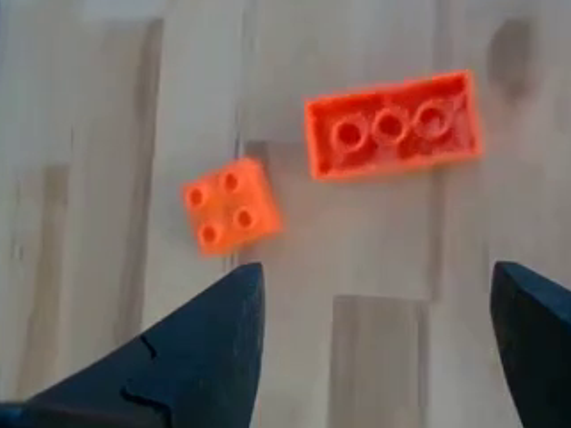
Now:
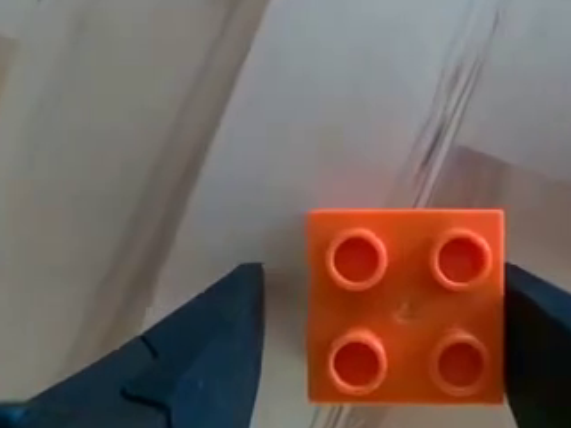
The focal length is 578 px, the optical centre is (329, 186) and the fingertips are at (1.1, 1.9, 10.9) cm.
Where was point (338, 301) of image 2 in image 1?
[197, 213]
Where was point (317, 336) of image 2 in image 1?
[194, 230]
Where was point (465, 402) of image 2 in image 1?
[253, 232]
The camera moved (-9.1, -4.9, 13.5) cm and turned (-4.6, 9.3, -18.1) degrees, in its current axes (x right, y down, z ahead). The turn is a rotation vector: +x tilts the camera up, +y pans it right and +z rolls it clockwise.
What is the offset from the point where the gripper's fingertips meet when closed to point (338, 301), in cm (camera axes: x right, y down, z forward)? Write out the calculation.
In image 1: (197, 213)
Lens distortion: small
Corrected for the turn = (197, 213) rotated by (4.6, -9.3, 18.1) degrees = (100, 107)
Parallax in x = 100 - 338 = -238 px
Pixels from centre = 100 - 329 = -229 px
Depth = (focal length · move right - pixels from centre · move ahead) / parallax = (578 · (-9.1) - (-229) · 13.5) / (-238) = (-5259.8 - (-3091.5)) / (-238) = -2168.3 / (-238) = 9.1 cm
Right of the camera = (x - centre x) · depth / focal length = (338 - 329) · 9.1 / 578 = 0.1 cm
Down from the camera = (y - centre y) · depth / focal length = (301 - 186) · 9.1 / 578 = 1.8 cm
From the fingertips = (right, down, depth) - fingertips = (0.1, 1.8, 9.1) - (1.1, 1.9, 10.9) = (-1.0, -0.1, -1.8) cm
Between the fingers? yes
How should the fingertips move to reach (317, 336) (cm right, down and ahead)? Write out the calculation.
In image 1: (194, 230)
Lens distortion: small
Corrected for the turn = (194, 230) rotated by (4.6, -9.3, 18.1) degrees = (92, 124)
Parallax in x = 92 - 317 = -225 px
Pixels from centre = 92 - 329 = -237 px
Depth = (focal length · move right - pixels from centre · move ahead) / parallax = (578 · (-9.1) - (-237) · 13.5) / (-225) = (-5259.8 - (-3199.5)) / (-225) = -2060.3 / (-225) = 9.2 cm
Right of the camera = (x - centre x) · depth / focal length = (317 - 329) · 9.2 / 578 = -0.2 cm
Down from the camera = (y - centre y) · depth / focal length = (336 - 186) · 9.2 / 578 = 2.4 cm
From the fingertips = (right, down, depth) - fingertips = (-0.2, 2.4, 9.2) - (1.1, 1.9, 10.9) = (-1.3, 0.5, -1.7) cm
Between the fingers? yes
